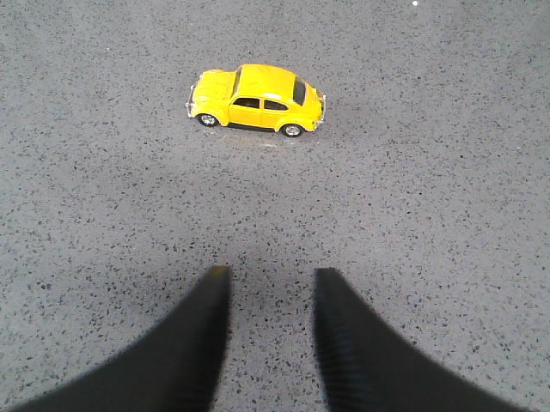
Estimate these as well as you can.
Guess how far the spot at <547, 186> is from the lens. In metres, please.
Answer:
0.326
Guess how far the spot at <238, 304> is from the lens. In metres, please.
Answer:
0.274
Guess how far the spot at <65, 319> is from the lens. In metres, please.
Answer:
0.267
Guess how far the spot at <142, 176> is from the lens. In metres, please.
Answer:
0.321
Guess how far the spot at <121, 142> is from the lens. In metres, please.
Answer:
0.336
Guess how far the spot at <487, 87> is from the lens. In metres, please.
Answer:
0.375
